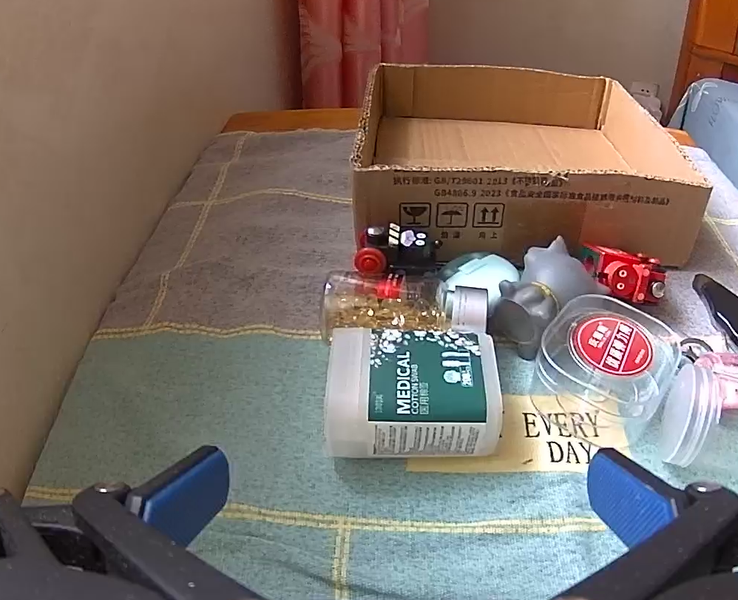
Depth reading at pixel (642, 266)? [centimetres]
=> 32 cm
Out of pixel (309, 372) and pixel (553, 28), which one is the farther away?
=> Pixel (553, 28)
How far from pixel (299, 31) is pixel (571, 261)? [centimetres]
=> 75 cm
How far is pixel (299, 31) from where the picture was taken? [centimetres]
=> 88 cm
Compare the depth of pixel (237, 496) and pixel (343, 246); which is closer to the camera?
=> Pixel (237, 496)
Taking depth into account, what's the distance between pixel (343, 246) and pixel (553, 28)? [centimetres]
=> 126 cm
